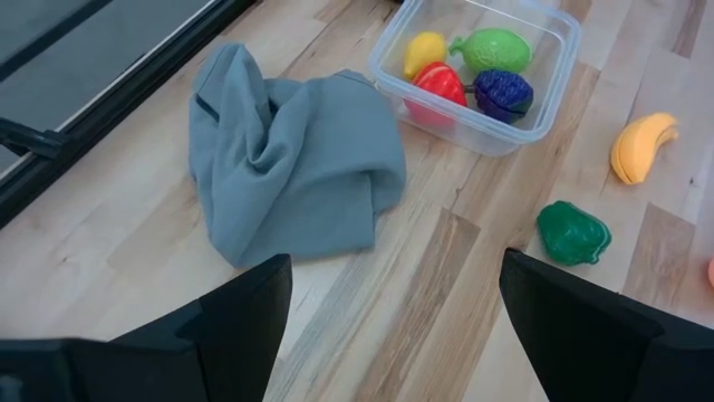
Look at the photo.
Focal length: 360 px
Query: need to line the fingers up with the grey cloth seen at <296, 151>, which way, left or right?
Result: Left.
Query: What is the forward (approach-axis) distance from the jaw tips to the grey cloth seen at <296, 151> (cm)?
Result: 18.3 centimetres.
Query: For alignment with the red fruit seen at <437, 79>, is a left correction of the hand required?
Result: Nope.
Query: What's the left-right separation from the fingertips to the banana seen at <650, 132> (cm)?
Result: 27.4 centimetres to the right.
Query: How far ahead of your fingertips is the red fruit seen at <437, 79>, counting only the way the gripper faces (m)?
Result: 0.259 metres.
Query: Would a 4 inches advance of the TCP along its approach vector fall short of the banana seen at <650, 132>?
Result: Yep.
